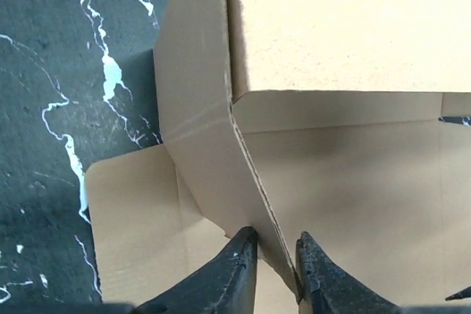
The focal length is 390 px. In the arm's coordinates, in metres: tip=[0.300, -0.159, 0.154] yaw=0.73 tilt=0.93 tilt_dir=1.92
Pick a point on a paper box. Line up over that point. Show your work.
Paper box: at (317, 63)
Where the gripper would land: (227, 219)
Error right in the image ≈ -0.009 m (measured parallel to the ground, though from here the point appears right of the landing spot)
Error up in the image ≈ 0.053 m
Image right, in the arm's axes = (cos(yaw), sin(yaw)) = (cos(0.73), sin(0.73)) = (0.745, 0.667)
Image up, in the arm's axes = (-sin(yaw), cos(yaw)) = (-0.667, 0.745)
Move = error right × image right + error up × image up = -0.009 × (0.745, 0.667) + 0.053 × (-0.667, 0.745) = (-0.042, 0.033) m
Goal = tip + move = (0.300, -0.159) + (-0.042, 0.033) = (0.258, -0.126) m
Length of the move = √((-0.042)² + 0.033²) = 0.053 m
Lined up before moving (within 0.02 m)? 0.053 ≥ 0.02, so no
